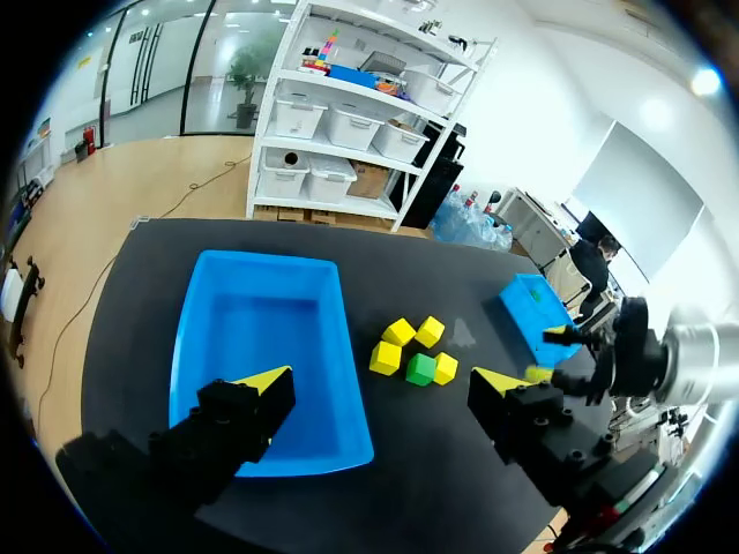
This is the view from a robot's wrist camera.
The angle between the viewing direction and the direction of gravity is 48 degrees.
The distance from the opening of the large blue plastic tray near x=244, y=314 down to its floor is 2.7 inches.
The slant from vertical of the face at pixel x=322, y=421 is 87 degrees.
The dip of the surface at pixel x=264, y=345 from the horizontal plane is 0 degrees.
